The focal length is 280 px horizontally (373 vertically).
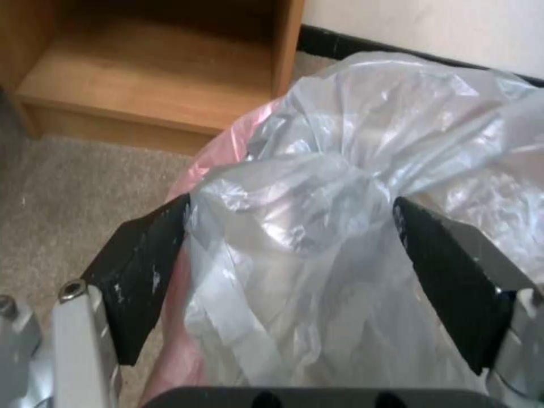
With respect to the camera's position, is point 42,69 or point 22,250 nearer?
point 22,250

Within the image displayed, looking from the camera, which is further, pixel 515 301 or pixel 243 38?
pixel 243 38

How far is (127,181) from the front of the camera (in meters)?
0.43

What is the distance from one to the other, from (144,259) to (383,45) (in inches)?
28.66

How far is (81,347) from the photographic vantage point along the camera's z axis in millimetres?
61

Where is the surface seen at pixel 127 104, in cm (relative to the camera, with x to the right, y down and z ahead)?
(-21.4, -11.0, 40.9)

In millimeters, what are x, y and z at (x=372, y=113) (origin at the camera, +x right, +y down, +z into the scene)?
(57, -37, 152)

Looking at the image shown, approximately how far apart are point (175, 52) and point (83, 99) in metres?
0.16

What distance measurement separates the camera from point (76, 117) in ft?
1.36

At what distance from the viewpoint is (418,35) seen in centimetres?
65.2

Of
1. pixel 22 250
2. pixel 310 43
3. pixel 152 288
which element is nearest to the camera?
pixel 152 288

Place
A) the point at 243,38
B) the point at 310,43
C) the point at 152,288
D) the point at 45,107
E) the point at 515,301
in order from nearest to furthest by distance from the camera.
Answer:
the point at 515,301
the point at 152,288
the point at 45,107
the point at 243,38
the point at 310,43

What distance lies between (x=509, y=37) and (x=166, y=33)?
78.0 centimetres

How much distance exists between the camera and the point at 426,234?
10.3 centimetres

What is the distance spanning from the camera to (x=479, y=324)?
7.9cm

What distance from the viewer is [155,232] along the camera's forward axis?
10.0 centimetres

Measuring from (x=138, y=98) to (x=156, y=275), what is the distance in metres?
0.38

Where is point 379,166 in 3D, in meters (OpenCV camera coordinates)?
(0.058, -0.014, 0.145)

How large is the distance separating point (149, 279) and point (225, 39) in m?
0.50

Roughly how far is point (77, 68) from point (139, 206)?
18.9cm

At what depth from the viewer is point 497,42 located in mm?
658

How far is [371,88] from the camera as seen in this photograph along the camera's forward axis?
156 mm

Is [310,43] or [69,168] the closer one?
[69,168]
